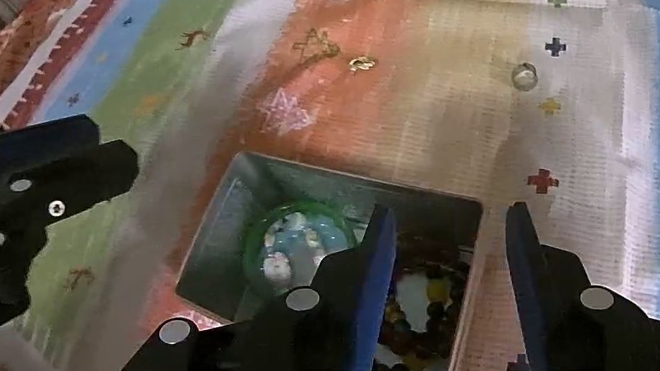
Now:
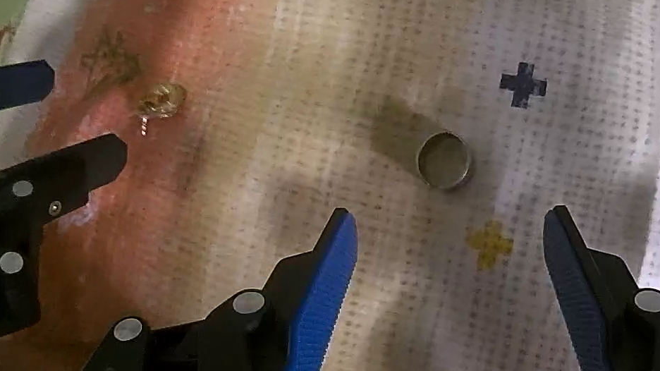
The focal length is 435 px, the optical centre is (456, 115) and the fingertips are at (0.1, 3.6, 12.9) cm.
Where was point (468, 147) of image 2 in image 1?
[536, 69]
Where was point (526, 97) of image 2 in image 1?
[557, 51]
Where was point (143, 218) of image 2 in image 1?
[355, 117]
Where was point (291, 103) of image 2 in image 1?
[444, 60]
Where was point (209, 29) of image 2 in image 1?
[388, 31]
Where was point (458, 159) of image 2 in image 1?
[531, 75]
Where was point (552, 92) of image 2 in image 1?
[569, 49]
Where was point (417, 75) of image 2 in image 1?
[505, 46]
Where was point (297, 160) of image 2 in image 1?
[452, 82]
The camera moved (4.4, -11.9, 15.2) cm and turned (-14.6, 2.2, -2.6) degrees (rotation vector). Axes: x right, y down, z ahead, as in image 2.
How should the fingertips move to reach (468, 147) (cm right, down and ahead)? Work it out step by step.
Match in image 1: (536, 69)
Lens distortion: small
Corrected for the turn = (536, 69) rotated by (14.6, -2.2, 2.6) degrees = (528, -44)
Disparity in y = -44 − 147 = -191 px
Pixels from centre = -44 − 115 = -159 px
Depth = (focal length × move down − pixels from centre × move ahead) ÷ disparity = (435 × (-11.9) − (-159) × 15.2) ÷ (-191) = (-5176.5 − (-2416.8)) ÷ (-191) = -2759.7 ÷ (-191) = 14.4 cm
Right of the camera = (x − centre x) × depth ÷ focal length = (468 − 456) × 14.4 ÷ 435 = 0.4 cm
Down from the camera = (y − centre y) × depth ÷ focal length = (147 − 115) × 14.4 ÷ 435 = 1.1 cm
Offset = (right, down, depth) − fingertips = (0.4, 1.1, 14.4) − (0.1, 3.6, 12.9) = (0.3, -2.5, 1.5) cm
Between the fingers? no
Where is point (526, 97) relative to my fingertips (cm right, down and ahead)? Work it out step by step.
Match in image 1: (557, 51)
Lens distortion: small
Corrected for the turn = (557, 51) rotated by (14.6, -2.2, 2.6) degrees = (552, -63)
Disparity in y = -63 − 97 = -160 px
Pixels from centre = -63 − 115 = -178 px
Depth = (focal length × move down − pixels from centre × move ahead) ÷ disparity = (435 × (-11.9) − (-178) × 15.2) ÷ (-160) = (-5176.5 − (-2705.6)) ÷ (-160) = -2470.9 ÷ (-160) = 15.4 cm
Right of the camera = (x − centre x) × depth ÷ focal length = (526 − 456) × 15.4 ÷ 435 = 2.5 cm
Down from the camera = (y − centre y) × depth ÷ focal length = (97 − 115) × 15.4 ÷ 435 = -0.6 cm
Offset = (right, down, depth) − fingertips = (2.5, -0.6, 15.4) − (0.1, 3.6, 12.9) = (2.4, -4.2, 2.5) cm
Between the fingers? no
